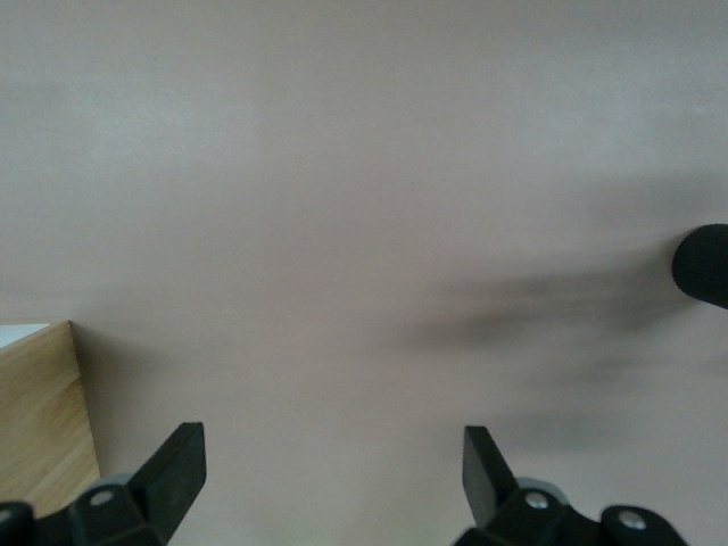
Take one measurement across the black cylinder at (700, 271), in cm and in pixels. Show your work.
Physical size ≈ 8.8 cm
Opposite edges: (700, 228), (700, 299)
Size in the image = 299 - 228 = 71 px
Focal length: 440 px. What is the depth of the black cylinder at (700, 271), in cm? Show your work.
Depth = focal length * physical size / size in the image = 440 * 8.8 / 71 = 54.5 cm
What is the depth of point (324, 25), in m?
0.473
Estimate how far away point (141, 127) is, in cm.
49.0
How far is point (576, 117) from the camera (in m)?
0.503
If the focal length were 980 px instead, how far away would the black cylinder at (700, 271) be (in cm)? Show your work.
Depth = focal length * physical size / size in the image = 980 * 8.8 / 71 = 121.5 cm
